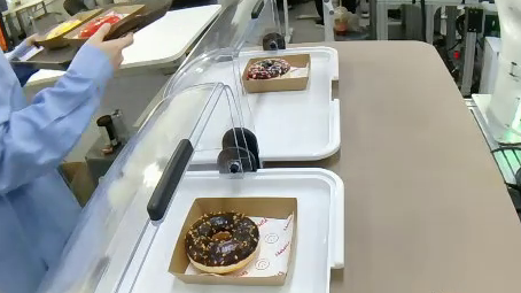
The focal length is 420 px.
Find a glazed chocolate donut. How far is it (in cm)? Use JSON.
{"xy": [220, 243], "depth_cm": 49.8}
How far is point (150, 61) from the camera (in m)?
1.15
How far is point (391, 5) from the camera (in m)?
2.18
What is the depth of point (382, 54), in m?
0.97
